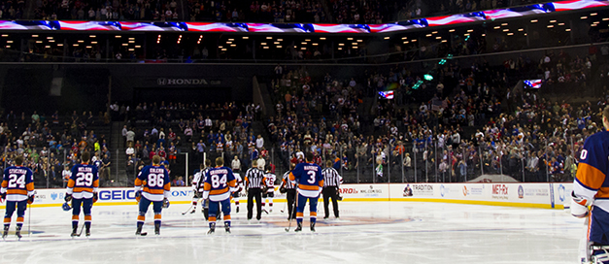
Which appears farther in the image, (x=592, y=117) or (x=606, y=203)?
(x=592, y=117)

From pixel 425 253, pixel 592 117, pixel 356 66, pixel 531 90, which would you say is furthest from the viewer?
pixel 356 66

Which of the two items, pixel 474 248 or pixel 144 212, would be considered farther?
pixel 144 212

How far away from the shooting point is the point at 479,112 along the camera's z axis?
34011 mm

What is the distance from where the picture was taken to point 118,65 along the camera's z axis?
38.9 meters

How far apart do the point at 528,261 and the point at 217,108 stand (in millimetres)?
28995

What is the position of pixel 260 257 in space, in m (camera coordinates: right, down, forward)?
(-0.60, 1.71, 8.91)

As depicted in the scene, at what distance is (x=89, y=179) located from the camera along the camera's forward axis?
504 inches

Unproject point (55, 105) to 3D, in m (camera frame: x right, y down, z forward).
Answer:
(-14.34, -1.53, 37.40)

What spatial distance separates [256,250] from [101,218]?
10.4 meters

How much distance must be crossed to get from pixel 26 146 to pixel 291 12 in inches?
712

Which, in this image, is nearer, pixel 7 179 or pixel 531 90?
pixel 7 179

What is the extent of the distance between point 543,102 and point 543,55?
6226mm

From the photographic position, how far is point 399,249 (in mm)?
9766

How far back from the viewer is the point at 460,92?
35652 mm

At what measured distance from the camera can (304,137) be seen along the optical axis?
1232 inches

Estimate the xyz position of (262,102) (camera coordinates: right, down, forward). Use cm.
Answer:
(-243, -170, 3788)

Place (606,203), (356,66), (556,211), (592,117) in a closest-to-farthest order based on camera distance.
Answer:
(606,203) → (556,211) → (592,117) → (356,66)

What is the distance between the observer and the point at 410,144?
2758cm

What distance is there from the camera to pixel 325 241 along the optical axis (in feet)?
37.3

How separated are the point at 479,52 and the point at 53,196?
24702mm

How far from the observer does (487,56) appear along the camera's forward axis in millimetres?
38248

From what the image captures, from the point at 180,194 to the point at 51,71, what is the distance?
16420 millimetres
